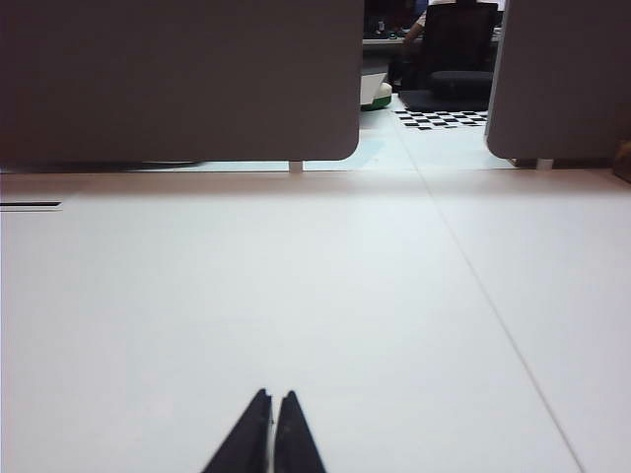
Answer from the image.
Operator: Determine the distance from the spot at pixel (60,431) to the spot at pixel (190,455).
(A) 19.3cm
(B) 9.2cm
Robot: (B) 9.2cm
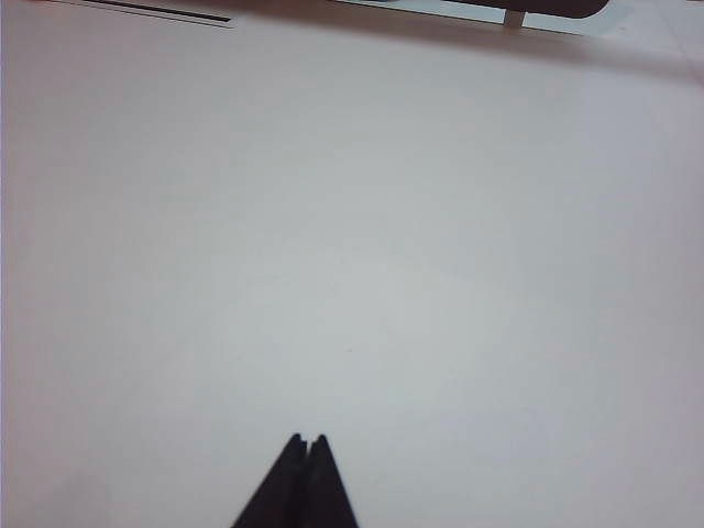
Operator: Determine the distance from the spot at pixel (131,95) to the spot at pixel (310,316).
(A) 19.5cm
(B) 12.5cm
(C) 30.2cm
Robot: (C) 30.2cm
